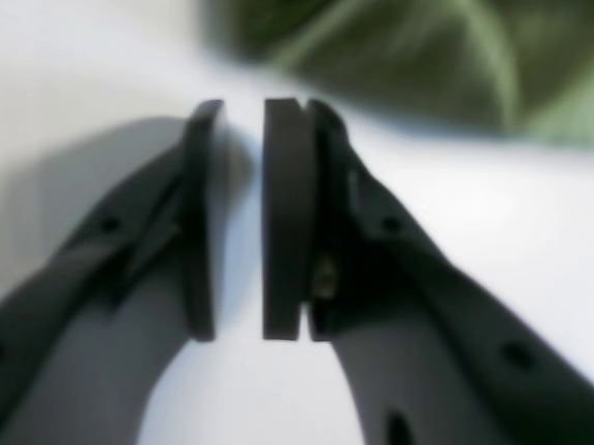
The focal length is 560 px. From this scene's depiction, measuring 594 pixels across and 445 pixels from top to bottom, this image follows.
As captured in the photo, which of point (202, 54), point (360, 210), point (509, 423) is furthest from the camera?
point (202, 54)

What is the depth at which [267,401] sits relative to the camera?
12.4cm

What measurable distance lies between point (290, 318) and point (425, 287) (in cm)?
3.0

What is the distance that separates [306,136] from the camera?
0.094m

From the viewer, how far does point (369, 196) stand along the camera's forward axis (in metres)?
0.088

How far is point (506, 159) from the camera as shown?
0.144m

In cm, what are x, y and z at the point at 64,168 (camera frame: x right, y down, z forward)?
(-4.8, -1.1, 11.2)

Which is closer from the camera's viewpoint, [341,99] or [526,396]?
[526,396]

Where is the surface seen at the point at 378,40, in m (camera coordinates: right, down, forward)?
(0.018, -0.041, 0.124)

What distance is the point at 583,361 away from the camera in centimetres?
15.0

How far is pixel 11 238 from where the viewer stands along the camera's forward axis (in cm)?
10.9

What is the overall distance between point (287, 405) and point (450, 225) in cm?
5.7

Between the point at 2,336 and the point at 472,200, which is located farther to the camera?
the point at 472,200

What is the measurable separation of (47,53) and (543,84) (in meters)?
0.116

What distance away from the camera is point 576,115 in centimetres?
14.1

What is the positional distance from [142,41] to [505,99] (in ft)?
0.282

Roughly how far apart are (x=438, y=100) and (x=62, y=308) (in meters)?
0.100

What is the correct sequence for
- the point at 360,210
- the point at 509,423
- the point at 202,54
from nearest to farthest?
the point at 509,423, the point at 360,210, the point at 202,54

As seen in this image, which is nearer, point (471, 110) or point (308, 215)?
point (308, 215)

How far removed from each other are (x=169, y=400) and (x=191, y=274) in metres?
0.042

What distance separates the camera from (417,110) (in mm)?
136

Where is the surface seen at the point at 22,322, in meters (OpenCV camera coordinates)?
(-0.031, 0.011, 0.063)

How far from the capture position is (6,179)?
0.357 feet
